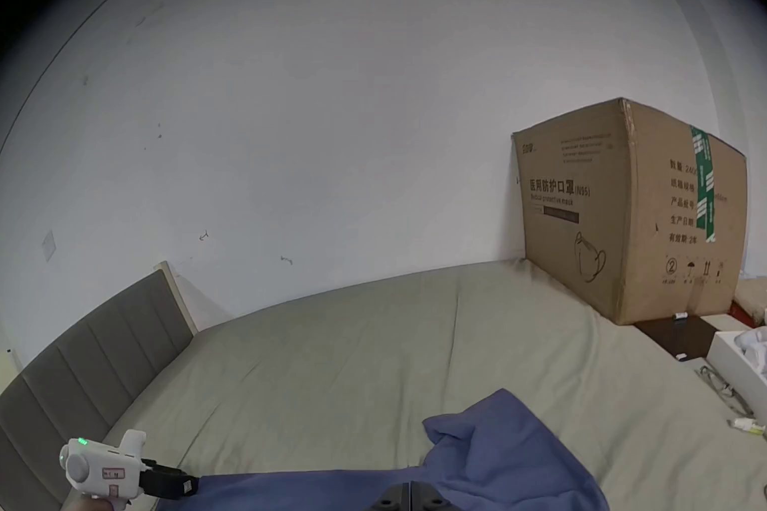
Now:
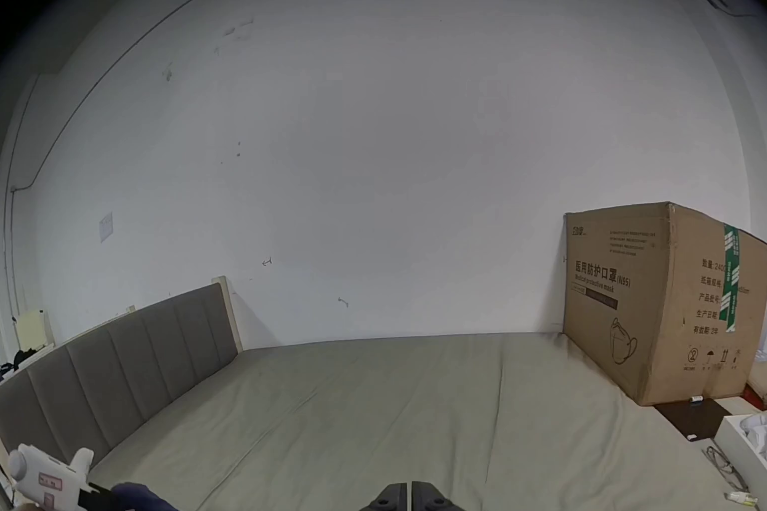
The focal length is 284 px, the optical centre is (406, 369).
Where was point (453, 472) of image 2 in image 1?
[401, 416]
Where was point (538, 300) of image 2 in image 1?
[494, 227]
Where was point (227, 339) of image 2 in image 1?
[179, 324]
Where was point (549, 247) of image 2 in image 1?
[498, 170]
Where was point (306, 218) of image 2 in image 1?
[234, 182]
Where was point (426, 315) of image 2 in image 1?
[375, 259]
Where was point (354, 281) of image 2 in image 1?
[293, 236]
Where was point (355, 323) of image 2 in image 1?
[303, 280]
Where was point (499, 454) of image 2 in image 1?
[456, 393]
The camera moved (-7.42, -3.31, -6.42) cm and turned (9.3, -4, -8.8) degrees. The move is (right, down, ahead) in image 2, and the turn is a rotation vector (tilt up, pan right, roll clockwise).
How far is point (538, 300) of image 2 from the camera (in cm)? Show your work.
Match in image 1: (494, 227)
Lens distortion: too large to triangulate
Depth by eye ≈ 105.9 cm
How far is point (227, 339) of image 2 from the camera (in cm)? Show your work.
Match in image 1: (179, 324)
Lens distortion: too large to triangulate
Depth by eye ≈ 116.3 cm
